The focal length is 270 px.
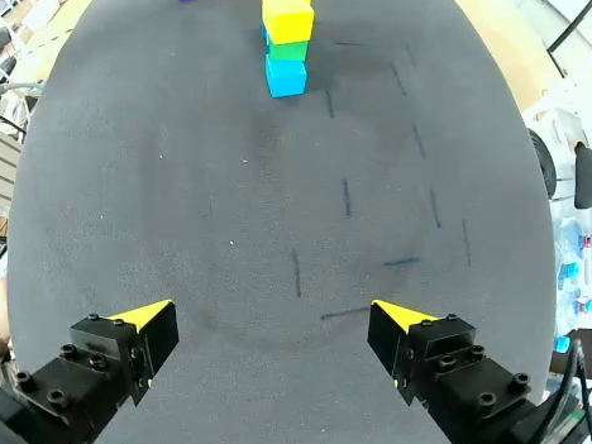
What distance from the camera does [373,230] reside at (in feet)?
0.686

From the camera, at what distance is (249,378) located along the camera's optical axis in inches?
7.21

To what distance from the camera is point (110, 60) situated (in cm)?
22.7

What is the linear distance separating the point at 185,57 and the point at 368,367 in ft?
1.137

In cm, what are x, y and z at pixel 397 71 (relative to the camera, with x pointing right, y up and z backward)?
(11.2, 16.1, -24.2)

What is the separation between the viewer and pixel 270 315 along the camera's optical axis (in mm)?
193

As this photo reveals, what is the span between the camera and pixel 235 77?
8.94 inches

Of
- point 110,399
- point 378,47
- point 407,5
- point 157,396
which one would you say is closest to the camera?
point 110,399

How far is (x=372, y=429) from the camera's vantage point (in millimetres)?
179

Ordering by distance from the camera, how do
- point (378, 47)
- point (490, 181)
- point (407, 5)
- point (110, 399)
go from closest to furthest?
point (110, 399)
point (490, 181)
point (378, 47)
point (407, 5)

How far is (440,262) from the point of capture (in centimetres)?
20.8

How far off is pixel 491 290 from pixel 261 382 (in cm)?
22.8

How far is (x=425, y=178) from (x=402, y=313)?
168 millimetres

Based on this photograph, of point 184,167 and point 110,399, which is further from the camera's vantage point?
point 184,167

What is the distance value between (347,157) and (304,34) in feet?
0.352

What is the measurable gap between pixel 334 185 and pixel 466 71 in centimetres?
25.4

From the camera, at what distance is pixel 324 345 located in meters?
0.191

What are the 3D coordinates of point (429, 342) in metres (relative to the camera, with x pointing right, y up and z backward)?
(0.038, -0.035, -0.064)

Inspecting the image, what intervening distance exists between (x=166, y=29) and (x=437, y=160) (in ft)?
1.126

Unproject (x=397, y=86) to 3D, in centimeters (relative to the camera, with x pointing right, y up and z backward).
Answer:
(10.7, 13.9, -23.8)

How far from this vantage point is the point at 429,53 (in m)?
0.253

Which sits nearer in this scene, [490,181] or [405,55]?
[490,181]

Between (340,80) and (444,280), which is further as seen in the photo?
(340,80)
